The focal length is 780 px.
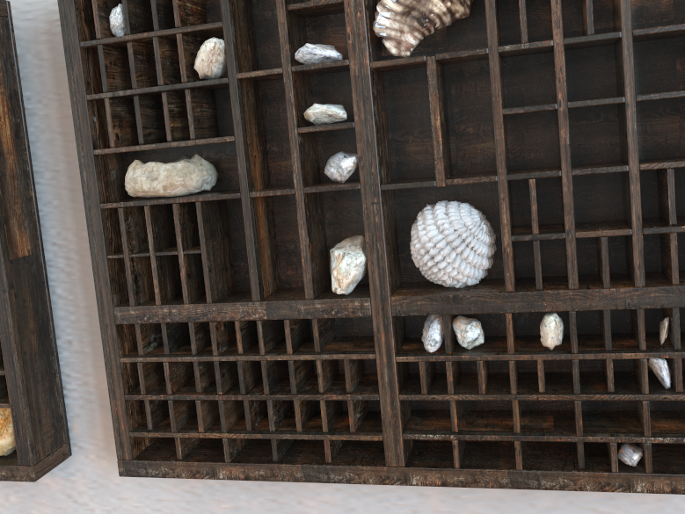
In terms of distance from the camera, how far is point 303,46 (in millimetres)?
554

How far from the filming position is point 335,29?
1.95 feet

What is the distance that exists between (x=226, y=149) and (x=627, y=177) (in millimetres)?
306

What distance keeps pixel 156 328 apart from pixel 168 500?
168mm

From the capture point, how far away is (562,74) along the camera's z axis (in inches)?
20.1

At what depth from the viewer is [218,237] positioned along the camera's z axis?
62 cm

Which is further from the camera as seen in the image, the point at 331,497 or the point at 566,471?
the point at 331,497

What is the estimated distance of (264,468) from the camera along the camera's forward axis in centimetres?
61

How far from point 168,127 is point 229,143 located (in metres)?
0.06

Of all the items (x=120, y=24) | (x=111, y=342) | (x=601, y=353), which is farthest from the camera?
(x=111, y=342)

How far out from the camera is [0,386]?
0.68 metres

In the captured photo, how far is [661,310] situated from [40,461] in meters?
0.52

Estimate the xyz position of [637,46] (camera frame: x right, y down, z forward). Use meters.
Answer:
(0.21, -0.15, 0.55)

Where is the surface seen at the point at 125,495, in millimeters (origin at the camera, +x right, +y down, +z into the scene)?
(-199, 217, 716)

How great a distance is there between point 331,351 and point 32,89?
37 cm

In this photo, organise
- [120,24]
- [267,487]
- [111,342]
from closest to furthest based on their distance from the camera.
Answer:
1. [120,24]
2. [111,342]
3. [267,487]

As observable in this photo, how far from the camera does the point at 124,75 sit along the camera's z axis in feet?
2.02

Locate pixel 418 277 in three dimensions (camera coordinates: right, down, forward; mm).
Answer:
(59, 16, 611)

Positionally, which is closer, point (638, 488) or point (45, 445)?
point (638, 488)

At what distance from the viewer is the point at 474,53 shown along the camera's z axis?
0.52m

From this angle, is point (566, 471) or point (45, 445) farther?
point (45, 445)

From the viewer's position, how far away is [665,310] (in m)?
0.56

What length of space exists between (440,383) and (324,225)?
0.15m
